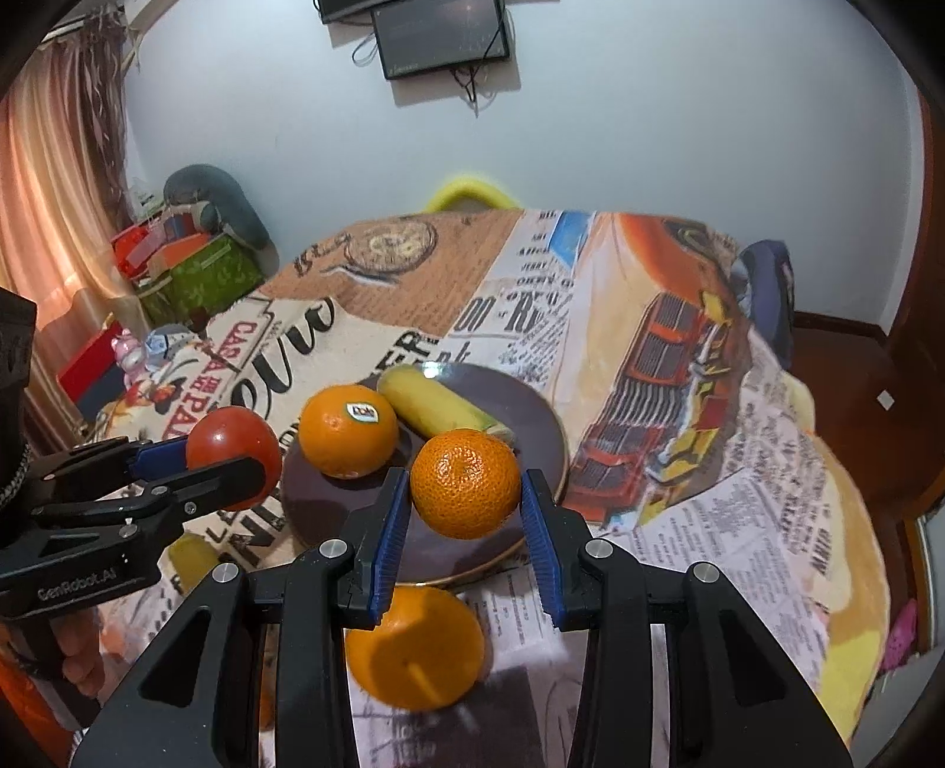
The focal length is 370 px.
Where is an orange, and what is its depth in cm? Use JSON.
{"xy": [464, 475], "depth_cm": 10.7}
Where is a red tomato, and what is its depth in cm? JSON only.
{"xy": [228, 433], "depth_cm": 13.4}
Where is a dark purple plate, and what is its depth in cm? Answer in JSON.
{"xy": [316, 502], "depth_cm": 22.1}
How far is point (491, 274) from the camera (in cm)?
41.8
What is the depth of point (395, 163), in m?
1.074
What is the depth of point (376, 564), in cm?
7.6
